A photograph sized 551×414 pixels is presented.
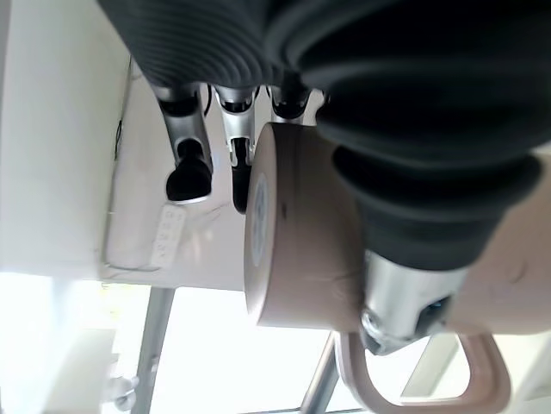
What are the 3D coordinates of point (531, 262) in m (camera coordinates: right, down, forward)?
(0.085, 0.014, 0.090)

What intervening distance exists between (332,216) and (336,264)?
0.014 m

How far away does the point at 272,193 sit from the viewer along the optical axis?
0.287 ft

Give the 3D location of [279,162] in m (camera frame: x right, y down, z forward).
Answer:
(0.000, -0.019, 0.085)

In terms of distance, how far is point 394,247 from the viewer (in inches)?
2.48

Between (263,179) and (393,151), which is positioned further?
(263,179)

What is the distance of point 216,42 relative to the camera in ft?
0.210

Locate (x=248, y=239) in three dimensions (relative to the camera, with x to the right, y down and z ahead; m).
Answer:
(-0.015, 0.008, 0.128)

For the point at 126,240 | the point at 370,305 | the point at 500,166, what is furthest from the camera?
the point at 126,240

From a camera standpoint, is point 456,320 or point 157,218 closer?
point 456,320

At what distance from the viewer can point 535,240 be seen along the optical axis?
89 millimetres

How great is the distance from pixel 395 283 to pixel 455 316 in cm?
4.1

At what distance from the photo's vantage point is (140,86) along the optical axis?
69.7 centimetres

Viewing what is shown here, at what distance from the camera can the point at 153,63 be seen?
74 millimetres

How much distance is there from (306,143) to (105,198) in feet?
2.681

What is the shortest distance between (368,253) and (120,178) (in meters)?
0.840

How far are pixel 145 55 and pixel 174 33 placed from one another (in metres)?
0.014

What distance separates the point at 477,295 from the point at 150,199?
0.849 meters

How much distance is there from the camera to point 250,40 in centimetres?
6.1

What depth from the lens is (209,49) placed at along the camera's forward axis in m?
0.066

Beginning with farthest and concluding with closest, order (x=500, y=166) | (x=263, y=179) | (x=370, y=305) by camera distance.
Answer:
(x=263, y=179), (x=370, y=305), (x=500, y=166)

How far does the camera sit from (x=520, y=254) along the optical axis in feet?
0.292

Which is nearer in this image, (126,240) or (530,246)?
(530,246)
